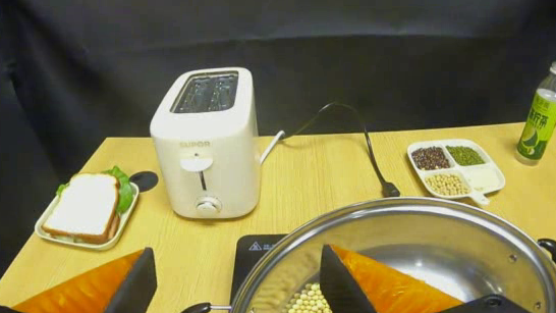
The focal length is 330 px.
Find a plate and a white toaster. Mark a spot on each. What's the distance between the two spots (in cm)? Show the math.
Plate: pixel (483, 174), depth: about 41.5 cm
White toaster: pixel (202, 123), depth: about 36.1 cm
Gap in the image plane: about 44.6 cm
Depth gap = 41.5 - 36.1 = 5.4 cm
Distance = sqrt(gap in the image plane^2 + depth gap^2) = sqrt(44.6^2 + 5.4^2) = 44.9 cm
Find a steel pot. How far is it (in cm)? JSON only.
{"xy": [442, 241], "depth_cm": 24.8}
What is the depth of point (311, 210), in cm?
42.2
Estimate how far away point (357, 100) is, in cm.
63.9
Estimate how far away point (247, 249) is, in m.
0.315
